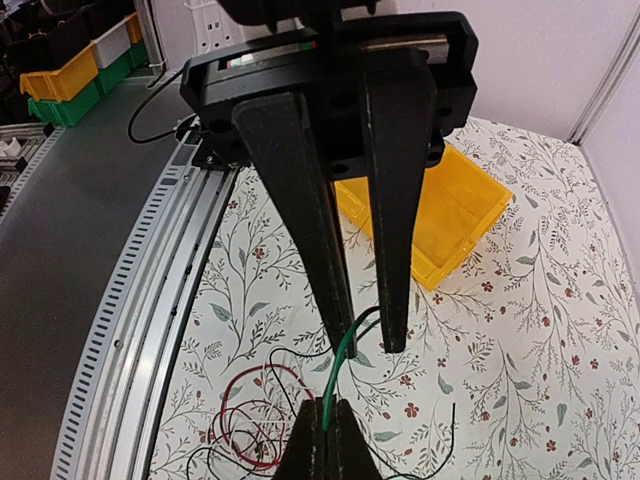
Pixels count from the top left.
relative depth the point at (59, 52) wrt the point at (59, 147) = -0.117m
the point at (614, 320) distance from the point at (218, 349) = 0.587m
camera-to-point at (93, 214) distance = 0.466m
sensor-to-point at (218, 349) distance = 0.370m
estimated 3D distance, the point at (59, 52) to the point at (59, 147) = 0.205m
